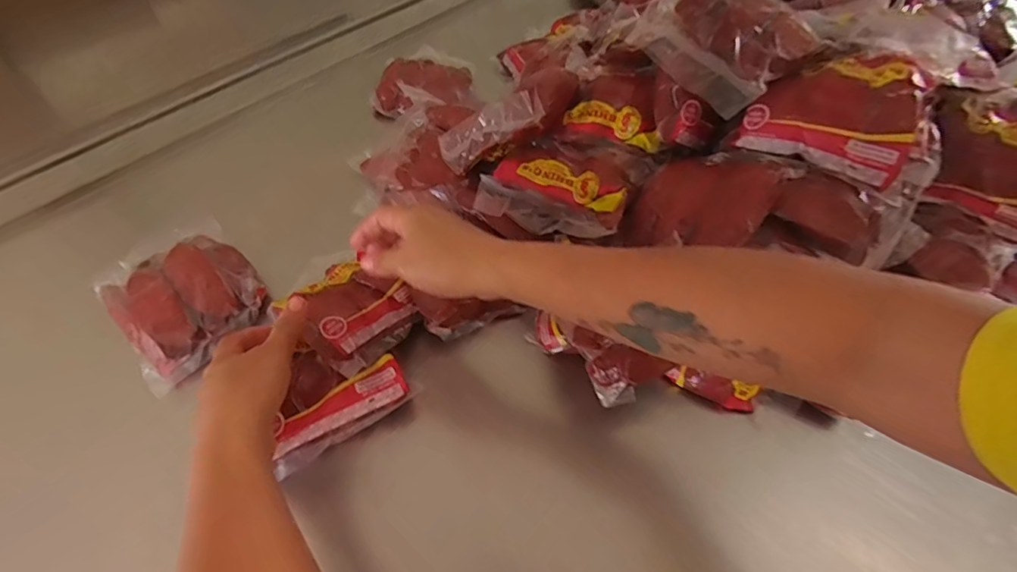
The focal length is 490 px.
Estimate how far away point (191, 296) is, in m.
0.442
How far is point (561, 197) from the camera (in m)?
0.422
